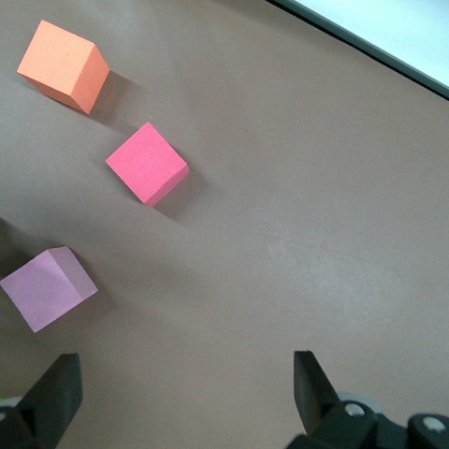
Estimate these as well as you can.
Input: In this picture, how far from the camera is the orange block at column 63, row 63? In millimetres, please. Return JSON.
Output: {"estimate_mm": 363}
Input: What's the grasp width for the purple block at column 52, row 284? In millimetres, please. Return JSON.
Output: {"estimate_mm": 74}
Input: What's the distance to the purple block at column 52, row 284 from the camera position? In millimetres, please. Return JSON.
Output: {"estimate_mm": 362}
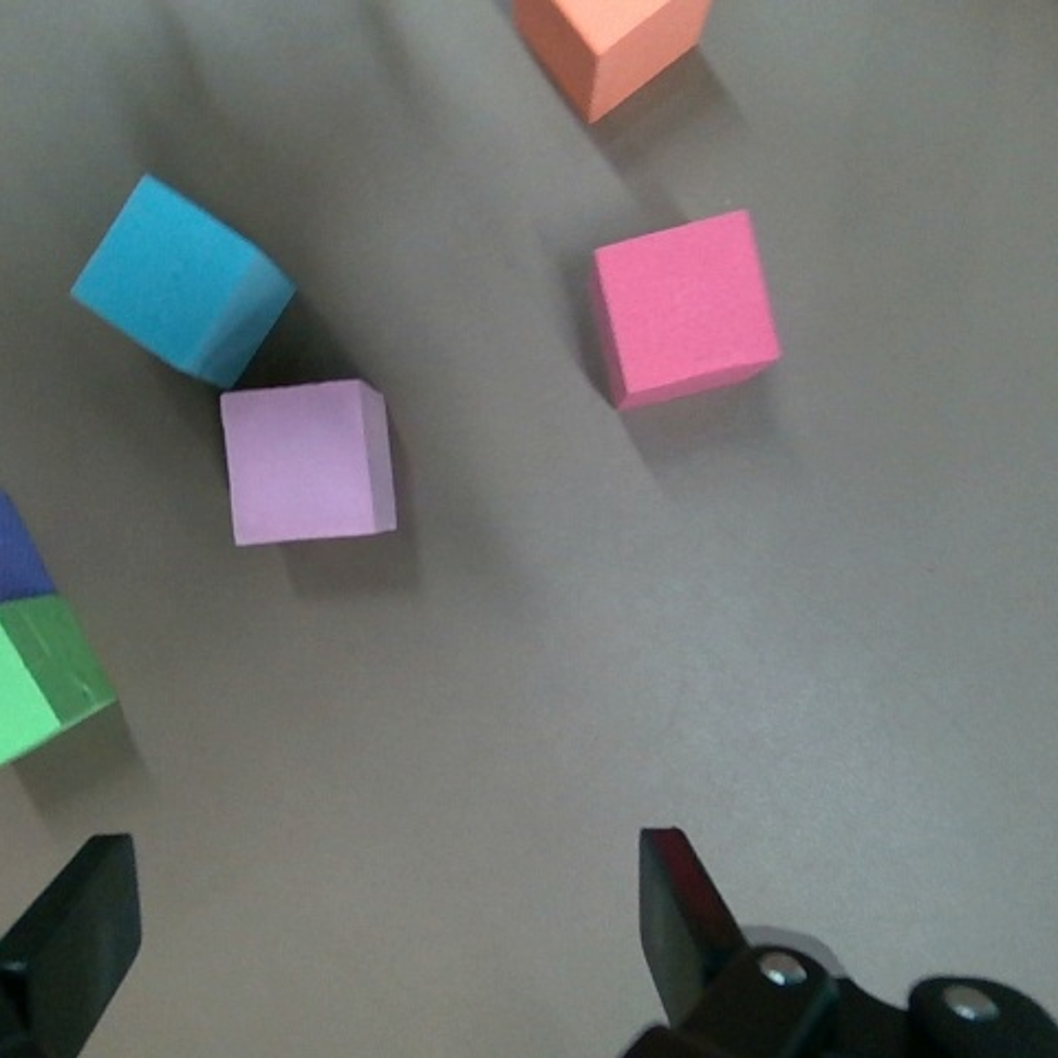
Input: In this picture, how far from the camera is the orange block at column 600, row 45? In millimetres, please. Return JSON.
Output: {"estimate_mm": 330}
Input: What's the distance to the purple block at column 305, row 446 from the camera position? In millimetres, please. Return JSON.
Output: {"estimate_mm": 348}
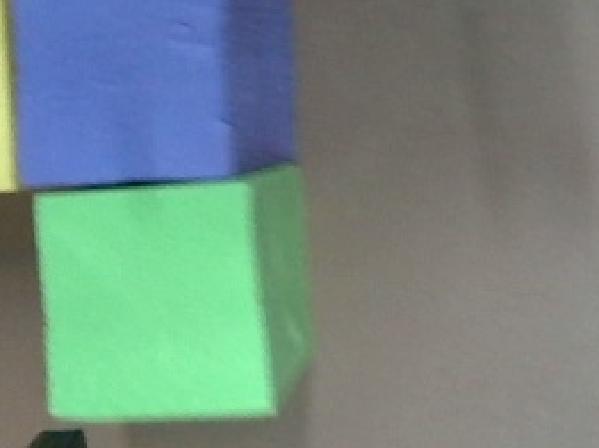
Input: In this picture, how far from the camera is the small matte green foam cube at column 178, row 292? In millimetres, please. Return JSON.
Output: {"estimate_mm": 228}
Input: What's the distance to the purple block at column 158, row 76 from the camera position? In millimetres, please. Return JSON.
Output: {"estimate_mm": 228}
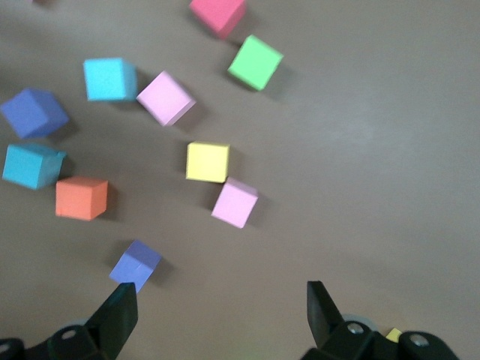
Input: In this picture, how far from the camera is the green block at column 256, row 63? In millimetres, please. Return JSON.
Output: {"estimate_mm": 451}
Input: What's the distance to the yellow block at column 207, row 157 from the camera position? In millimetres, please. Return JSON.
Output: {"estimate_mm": 482}
